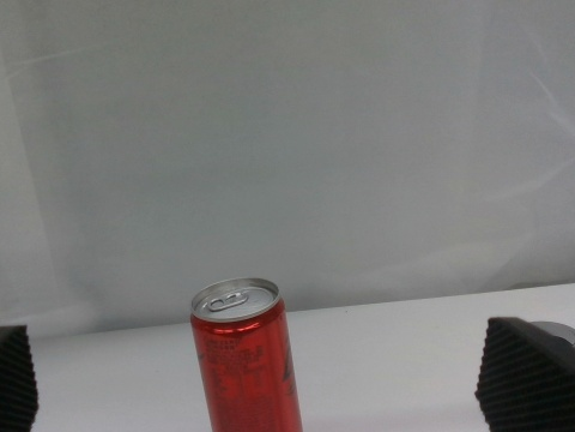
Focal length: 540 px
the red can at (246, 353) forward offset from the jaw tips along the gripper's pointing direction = 5.8 in
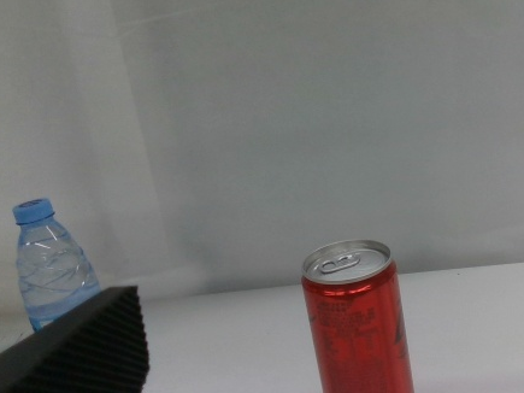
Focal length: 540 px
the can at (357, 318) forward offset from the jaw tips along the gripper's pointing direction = 5.8 in
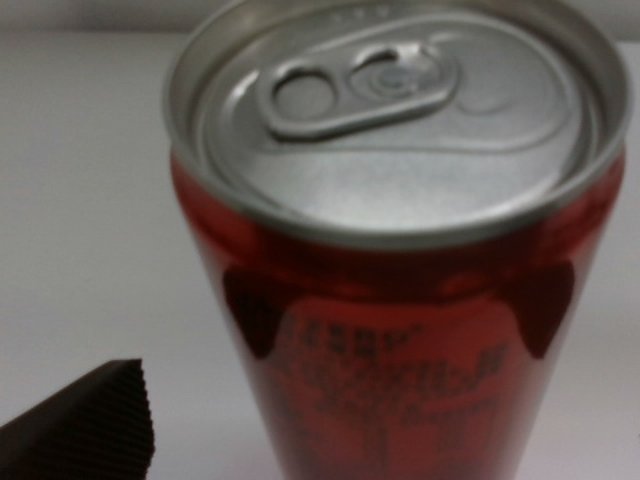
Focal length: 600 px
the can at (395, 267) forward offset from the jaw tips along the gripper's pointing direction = 2.0 in
